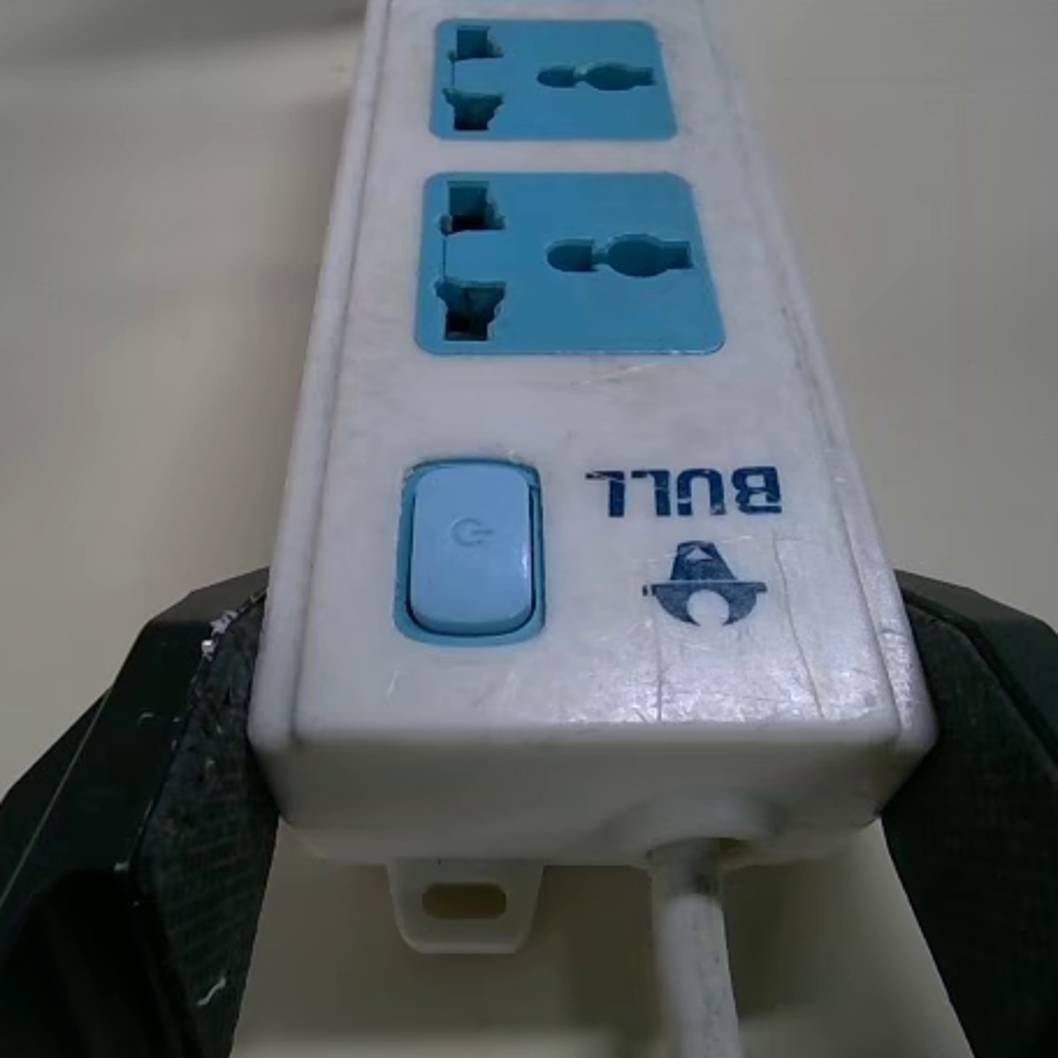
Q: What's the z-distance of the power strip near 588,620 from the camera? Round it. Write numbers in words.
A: eight centimetres
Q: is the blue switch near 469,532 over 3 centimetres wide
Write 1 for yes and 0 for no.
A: 0
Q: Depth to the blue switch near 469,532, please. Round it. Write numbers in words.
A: eight centimetres
